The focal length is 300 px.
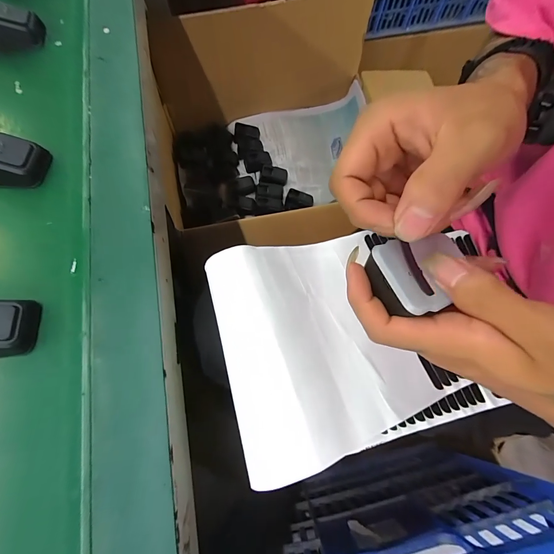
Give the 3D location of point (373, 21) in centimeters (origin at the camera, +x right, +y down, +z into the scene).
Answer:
(23.4, -62.5, 75.6)

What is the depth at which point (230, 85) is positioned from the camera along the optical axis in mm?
725

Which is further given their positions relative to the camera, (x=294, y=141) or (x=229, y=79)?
(x=294, y=141)

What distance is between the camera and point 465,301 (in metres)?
0.162

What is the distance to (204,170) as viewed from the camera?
2.435 feet

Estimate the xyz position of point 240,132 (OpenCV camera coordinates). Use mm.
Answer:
(-95, -368, 769)

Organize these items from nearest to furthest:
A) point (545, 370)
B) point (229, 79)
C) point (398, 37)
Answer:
point (545, 370)
point (229, 79)
point (398, 37)

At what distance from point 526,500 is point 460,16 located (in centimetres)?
102.4

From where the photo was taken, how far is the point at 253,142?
2.507 feet

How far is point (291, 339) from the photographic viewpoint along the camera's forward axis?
9.06 inches

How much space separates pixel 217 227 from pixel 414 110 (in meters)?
0.505

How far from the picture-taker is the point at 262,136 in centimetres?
79.3

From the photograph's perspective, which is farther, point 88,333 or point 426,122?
point 88,333

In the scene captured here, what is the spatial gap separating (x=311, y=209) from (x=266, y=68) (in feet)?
1.182

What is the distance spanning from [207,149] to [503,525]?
85.3 cm

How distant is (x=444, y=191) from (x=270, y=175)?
622 mm

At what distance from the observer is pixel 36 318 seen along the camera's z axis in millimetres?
231

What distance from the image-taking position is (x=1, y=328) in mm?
205

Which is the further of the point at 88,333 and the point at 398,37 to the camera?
the point at 398,37

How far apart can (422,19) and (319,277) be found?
2.886 feet

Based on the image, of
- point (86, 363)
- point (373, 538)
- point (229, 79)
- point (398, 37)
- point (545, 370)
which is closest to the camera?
point (545, 370)

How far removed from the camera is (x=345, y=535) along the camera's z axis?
0.382 meters

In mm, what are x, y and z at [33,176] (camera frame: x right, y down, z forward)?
(-222, -91, 263)
